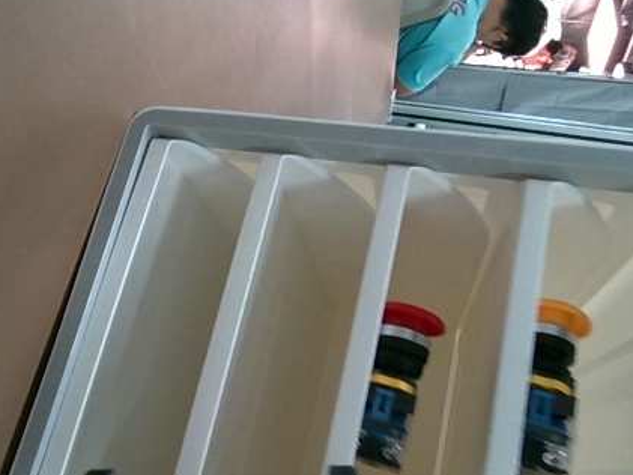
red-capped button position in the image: 399,390
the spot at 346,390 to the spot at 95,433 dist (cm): 13.3
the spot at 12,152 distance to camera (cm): 23.9
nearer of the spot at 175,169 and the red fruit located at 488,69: not found
